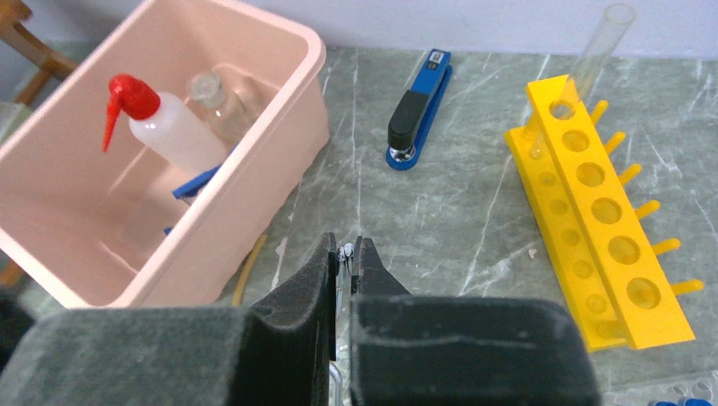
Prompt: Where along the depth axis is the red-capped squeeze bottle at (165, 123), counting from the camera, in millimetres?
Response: Around 364 mm

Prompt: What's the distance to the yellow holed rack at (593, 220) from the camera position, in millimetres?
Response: Around 280 mm

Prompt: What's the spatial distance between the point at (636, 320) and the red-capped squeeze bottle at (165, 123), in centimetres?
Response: Around 43.4 cm

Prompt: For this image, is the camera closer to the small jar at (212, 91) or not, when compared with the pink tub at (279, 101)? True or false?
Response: False

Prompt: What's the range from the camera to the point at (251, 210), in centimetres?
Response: Around 35.2 cm

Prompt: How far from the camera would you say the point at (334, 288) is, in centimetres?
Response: Around 9.3 cm

